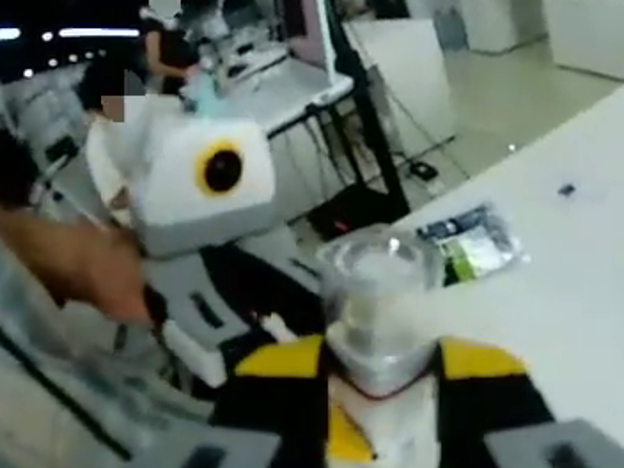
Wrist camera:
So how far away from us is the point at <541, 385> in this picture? 9.7 inches
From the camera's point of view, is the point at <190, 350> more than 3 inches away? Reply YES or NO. YES
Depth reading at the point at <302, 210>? 77.2 inches
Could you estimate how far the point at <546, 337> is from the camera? 10.8 inches
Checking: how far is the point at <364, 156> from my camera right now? 82.6 inches
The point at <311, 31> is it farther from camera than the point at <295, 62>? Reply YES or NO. NO
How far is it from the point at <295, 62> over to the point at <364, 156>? 59.0 inches
